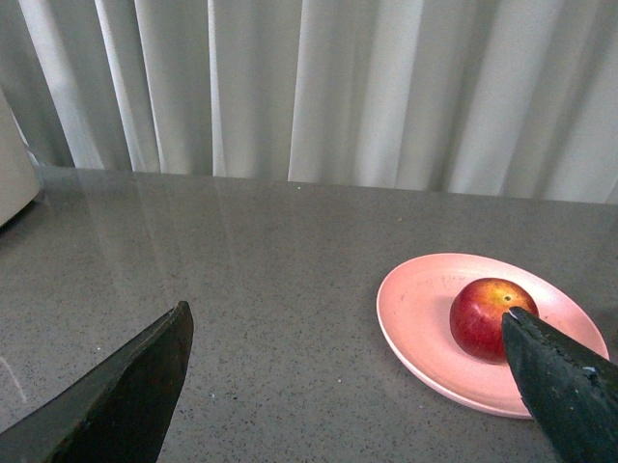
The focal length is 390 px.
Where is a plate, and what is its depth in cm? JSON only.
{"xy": [417, 293], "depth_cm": 46.5}
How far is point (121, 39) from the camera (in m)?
0.631
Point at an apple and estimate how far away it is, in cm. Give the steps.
Location: (479, 306)
Edges: (464, 350), (514, 282)
Span in the image = √((514 − 464)² + (350 − 282)²) = 84 px
Physical span ≈ 8.2 cm
Depth = focal length × physical span ÷ span in the image = 390 × 8.2 ÷ 84 = 38.1 cm
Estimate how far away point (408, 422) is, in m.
0.329
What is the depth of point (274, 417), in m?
0.332
